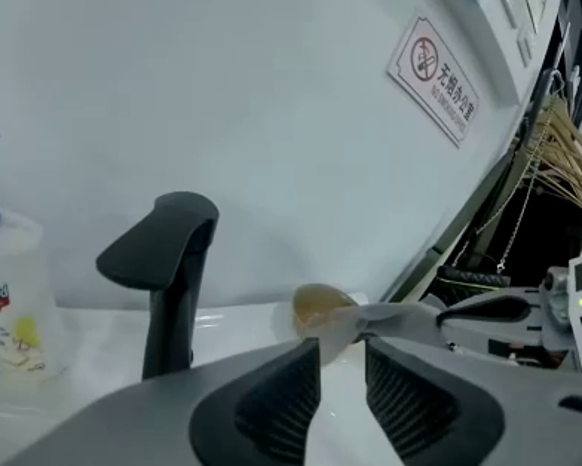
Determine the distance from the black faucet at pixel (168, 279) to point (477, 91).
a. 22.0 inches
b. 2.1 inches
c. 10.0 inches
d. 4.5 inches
a.
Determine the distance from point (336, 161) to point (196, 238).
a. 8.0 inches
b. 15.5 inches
a.
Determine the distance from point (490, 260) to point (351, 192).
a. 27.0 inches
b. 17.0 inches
b.
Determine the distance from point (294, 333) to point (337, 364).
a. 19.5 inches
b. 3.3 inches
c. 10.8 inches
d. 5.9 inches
b.
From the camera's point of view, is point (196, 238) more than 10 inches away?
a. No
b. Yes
a.
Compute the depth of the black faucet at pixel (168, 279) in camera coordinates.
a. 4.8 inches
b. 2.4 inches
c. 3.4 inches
c.
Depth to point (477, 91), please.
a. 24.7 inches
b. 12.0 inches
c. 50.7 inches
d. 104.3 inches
b.
